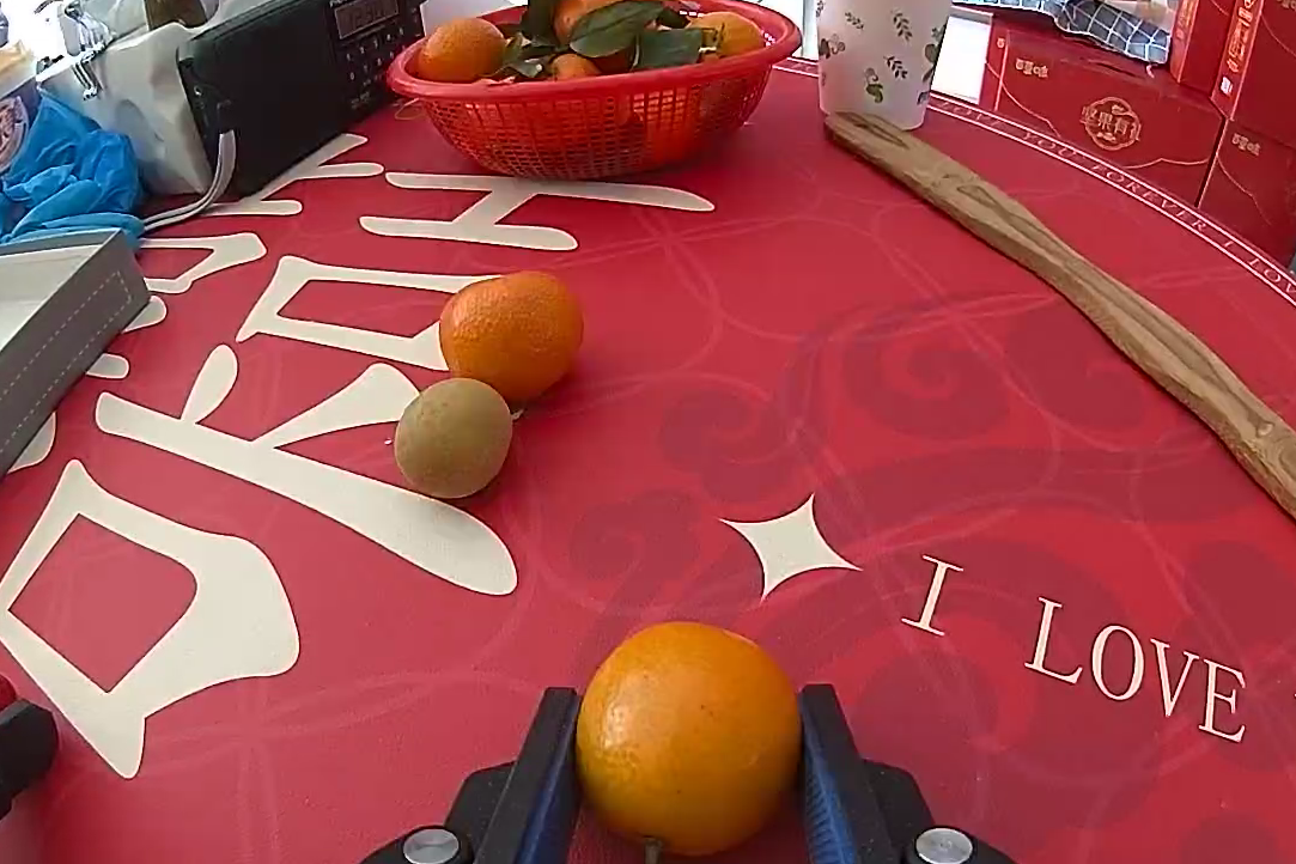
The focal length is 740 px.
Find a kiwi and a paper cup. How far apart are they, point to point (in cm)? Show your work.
Kiwi: at (452, 437), depth: about 14.9 cm
Paper cup: at (881, 32), depth: about 25.7 cm
Difference in the image plane: about 23.0 cm
Depth difference = 25.7 - 14.9 = 10.8 cm
Total distance = sqrt(difference in the image plane^2 + depth difference^2) = sqrt(23.0^2 + 10.8^2) = 25.4 cm
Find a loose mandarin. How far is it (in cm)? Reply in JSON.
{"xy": [512, 335], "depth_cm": 16.1}
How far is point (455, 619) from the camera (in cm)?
14.3
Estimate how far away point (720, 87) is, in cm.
22.9
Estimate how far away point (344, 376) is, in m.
0.193
